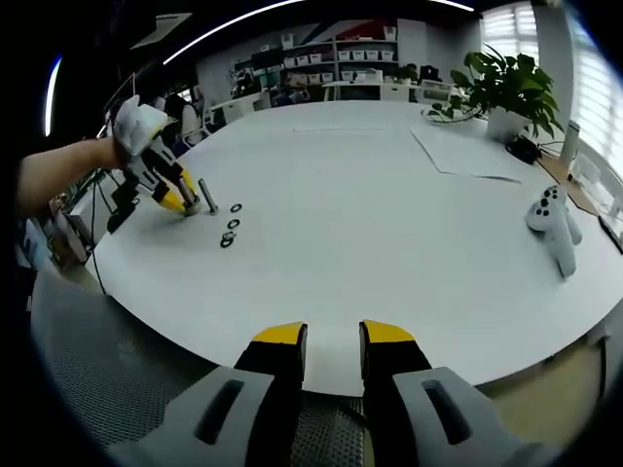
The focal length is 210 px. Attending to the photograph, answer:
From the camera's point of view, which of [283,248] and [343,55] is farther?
[343,55]

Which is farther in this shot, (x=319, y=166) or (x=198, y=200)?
(x=319, y=166)

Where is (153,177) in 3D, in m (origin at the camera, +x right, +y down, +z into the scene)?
(-0.259, -0.081, 0.221)

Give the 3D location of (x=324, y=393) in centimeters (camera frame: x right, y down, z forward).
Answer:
(0.0, 11.6, 11.2)

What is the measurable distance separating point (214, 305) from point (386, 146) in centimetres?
41.7

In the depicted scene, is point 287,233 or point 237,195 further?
point 237,195

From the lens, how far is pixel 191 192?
290mm

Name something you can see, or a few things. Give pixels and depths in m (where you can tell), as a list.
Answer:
- white game controller (555, 229)
- potted plant (498, 83)
- loose washers (231, 226): 0.259 m
- stud (207, 195): 0.265 m

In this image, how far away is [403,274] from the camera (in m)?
0.178

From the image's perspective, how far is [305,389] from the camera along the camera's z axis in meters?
0.115

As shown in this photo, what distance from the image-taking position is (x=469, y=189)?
26.4 centimetres

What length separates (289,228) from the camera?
0.241m

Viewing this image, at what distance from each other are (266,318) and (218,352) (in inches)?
2.22

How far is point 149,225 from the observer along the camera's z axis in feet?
0.985

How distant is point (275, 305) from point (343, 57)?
17.900 feet

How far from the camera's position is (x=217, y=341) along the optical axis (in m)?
0.145

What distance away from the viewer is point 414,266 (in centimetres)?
18.2

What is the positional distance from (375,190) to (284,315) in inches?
8.03
